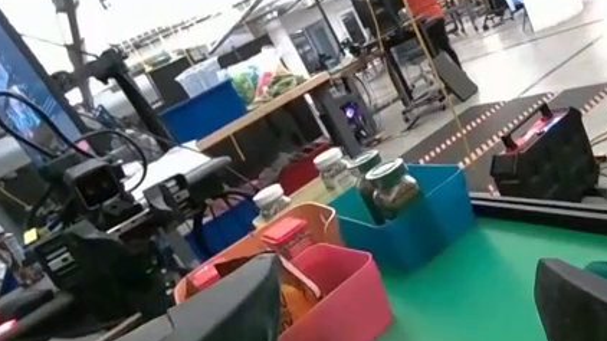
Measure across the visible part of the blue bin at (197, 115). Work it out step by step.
True size ≈ 19.9 cm
Edge pixels: (196, 97), (213, 132)
Size in pixels = sqrt((213 - 196)^2 + (132 - 97)^2) = 39 px
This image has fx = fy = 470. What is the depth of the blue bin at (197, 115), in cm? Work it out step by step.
Depth = focal length * true size / size in pixels = 470 * 19.9 / 39 = 239.8 cm
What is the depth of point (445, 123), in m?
4.41
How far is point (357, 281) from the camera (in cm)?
40.8
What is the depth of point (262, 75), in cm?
271.6
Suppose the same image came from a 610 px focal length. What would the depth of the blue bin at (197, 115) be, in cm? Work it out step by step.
Depth = focal length * true size / size in pixels = 610 * 19.9 / 39 = 311.3 cm
